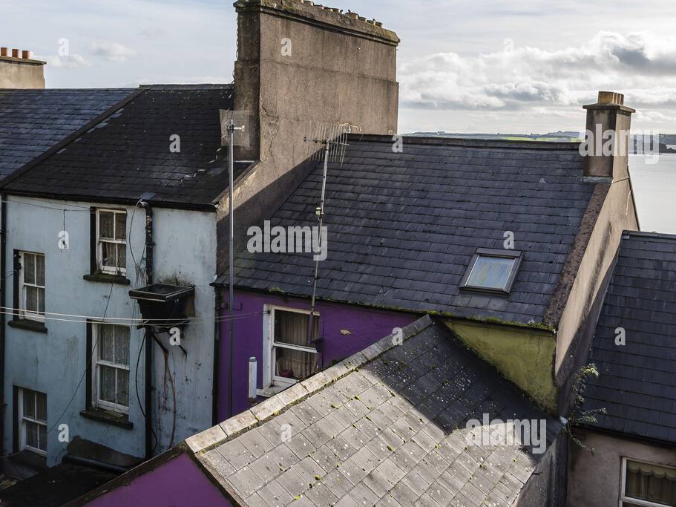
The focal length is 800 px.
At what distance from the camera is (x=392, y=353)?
10.8 meters

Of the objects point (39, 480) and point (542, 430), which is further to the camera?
point (39, 480)

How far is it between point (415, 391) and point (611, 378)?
4432 mm

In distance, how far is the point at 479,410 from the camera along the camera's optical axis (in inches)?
427

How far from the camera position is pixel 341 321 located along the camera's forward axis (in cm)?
1318

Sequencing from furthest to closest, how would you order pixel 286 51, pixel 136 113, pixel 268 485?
pixel 136 113, pixel 286 51, pixel 268 485

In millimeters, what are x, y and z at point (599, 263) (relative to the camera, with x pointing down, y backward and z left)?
(168, -13839, -4402)

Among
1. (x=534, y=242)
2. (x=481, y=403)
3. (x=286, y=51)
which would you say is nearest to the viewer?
(x=481, y=403)

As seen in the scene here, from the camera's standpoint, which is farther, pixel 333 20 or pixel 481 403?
pixel 333 20

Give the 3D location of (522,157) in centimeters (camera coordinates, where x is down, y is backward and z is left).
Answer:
(-175, -1498, -337)

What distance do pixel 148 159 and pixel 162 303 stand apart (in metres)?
3.68

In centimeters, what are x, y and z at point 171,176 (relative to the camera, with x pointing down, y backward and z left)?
(-149, -1540, 321)

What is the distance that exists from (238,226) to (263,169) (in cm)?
127

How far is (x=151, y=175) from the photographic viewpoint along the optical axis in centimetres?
1561

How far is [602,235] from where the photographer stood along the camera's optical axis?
13.8m

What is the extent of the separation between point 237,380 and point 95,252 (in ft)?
13.7

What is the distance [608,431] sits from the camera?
40.5 ft

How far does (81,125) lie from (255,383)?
8.44 meters

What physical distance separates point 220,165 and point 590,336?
7332 mm

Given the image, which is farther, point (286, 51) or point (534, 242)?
point (286, 51)

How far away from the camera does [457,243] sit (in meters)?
13.4

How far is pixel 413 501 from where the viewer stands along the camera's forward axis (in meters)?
8.16

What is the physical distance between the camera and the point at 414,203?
578 inches
